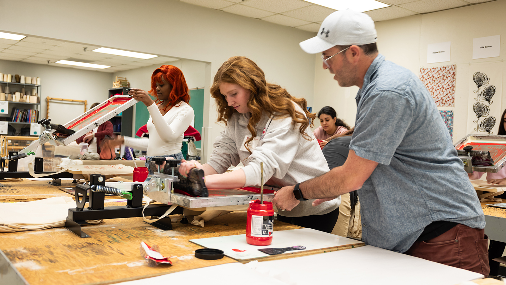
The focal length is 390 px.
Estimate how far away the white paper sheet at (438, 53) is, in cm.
515.6
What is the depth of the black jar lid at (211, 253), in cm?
104.1
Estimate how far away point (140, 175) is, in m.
1.961
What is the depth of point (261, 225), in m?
1.174
